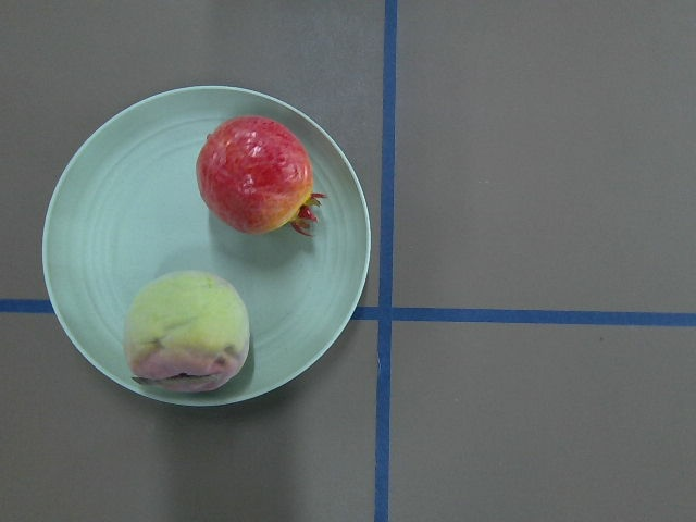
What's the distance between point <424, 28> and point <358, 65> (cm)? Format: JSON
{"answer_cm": 6.4}
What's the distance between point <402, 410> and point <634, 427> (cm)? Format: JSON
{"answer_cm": 17.7}
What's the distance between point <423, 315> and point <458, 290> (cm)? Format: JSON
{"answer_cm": 3.3}
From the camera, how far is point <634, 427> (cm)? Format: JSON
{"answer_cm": 37.9}
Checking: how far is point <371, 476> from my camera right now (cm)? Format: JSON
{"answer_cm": 36.8}
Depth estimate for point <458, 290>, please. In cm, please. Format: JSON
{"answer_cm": 38.7}
